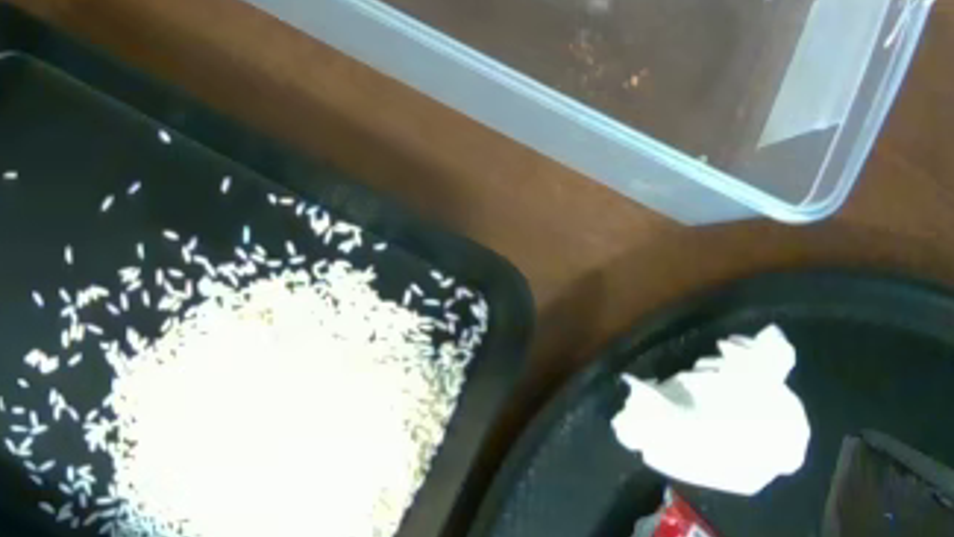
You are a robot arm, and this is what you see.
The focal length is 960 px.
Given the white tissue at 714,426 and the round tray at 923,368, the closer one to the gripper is the white tissue.
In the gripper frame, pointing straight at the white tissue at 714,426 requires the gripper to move down.
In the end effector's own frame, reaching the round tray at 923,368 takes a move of 249 mm to the right, 206 mm down and 275 mm forward.
